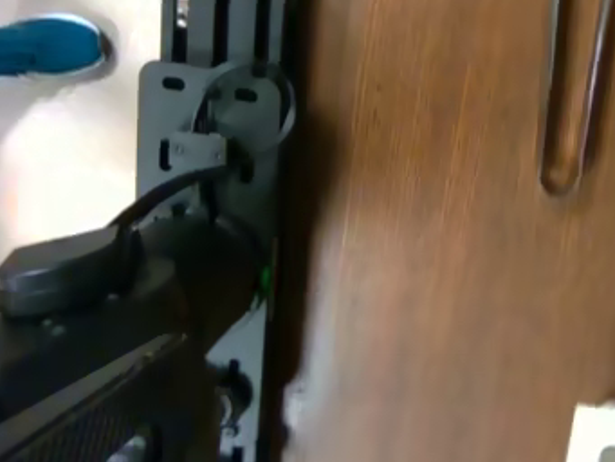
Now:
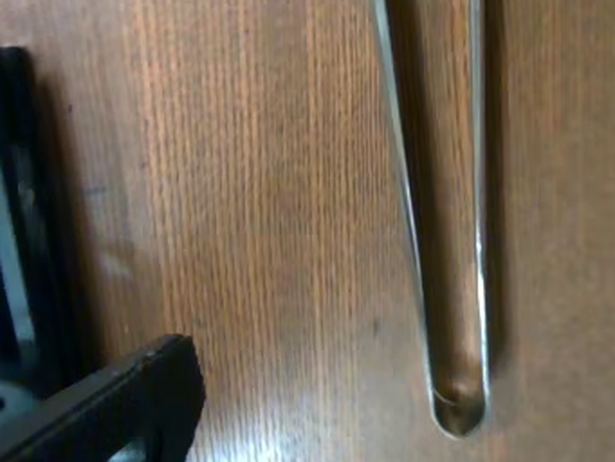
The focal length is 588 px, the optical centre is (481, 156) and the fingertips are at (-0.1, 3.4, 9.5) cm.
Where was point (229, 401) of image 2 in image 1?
[386, 152]
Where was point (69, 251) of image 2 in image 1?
[305, 12]
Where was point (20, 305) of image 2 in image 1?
[276, 37]
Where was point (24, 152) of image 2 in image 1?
out of view
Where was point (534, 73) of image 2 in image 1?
out of view
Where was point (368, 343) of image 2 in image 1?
[496, 126]
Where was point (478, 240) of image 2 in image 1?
[595, 60]
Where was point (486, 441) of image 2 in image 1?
[565, 222]
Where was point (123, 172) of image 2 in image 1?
out of view
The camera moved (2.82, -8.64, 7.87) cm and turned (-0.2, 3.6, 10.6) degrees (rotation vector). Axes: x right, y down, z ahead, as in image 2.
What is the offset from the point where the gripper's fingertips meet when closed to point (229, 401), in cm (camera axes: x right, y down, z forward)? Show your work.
In image 1: (386, 152)
Lens distortion: small
With the camera's turn undone = (386, 152) rotated by (0.2, -3.6, -10.6) degrees = (349, 171)
Parallax in y = 171 - 401 = -230 px
Pixels from centre = 171 - 156 = 15 px
Depth = (focal length * move down - pixels from centre * move ahead) / parallax = (588 * (-8.64) - 15 * 7.87) / (-230) = (-5080.32 - 118.05) / (-230) = -5198.37 / (-230) = 22.6 cm
Right of the camera = (x - centre x) * depth / focal length = (229 - 481) * 22.6 / 588 = -9.7 cm
Down from the camera = (y - centre y) * depth / focal length = (401 - 156) * 22.6 / 588 = 9.4 cm
Offset = (right, down, depth) - fingertips = (-9.7, 9.4, 22.6) - (-0.1, 3.4, 9.5) = (-9.6, 6.0, 13.1) cm
Is that point where the fingertips would close? no
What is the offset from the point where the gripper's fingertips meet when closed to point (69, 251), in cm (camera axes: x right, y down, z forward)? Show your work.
In image 1: (305, 12)
Lens distortion: small
With the camera's turn undone = (305, 12) rotated by (0.2, -3.6, -10.6) degrees = (239, 46)
Parallax in y = 46 - 251 = -205 px
Pixels from centre = 46 - 156 = -110 px
Depth = (focal length * move down - pixels from centre * move ahead) / parallax = (588 * (-8.64) - (-110) * 7.87) / (-205) = (-5080.32 - (-865.7)) / (-205) = -4214.62 / (-205) = 20.6 cm
Right of the camera ~ -14.6 cm
Down from the camera ~ 3.4 cm
Offset = (right, down, depth) - fingertips = (-14.6, 3.4, 20.6) - (-0.1, 3.4, 9.5) = (-14.5, 0.0, 11.1) cm
Is that point where the fingertips would close? no
